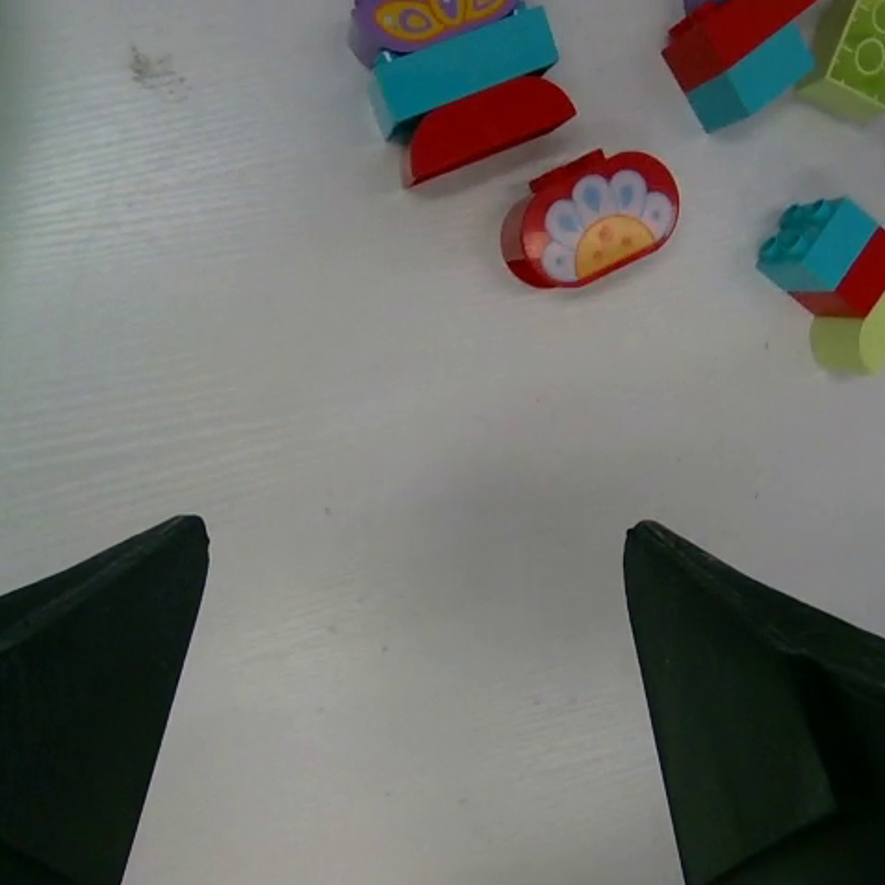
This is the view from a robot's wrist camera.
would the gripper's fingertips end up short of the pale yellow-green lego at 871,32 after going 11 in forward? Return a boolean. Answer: false
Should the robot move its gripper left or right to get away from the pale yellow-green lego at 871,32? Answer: left
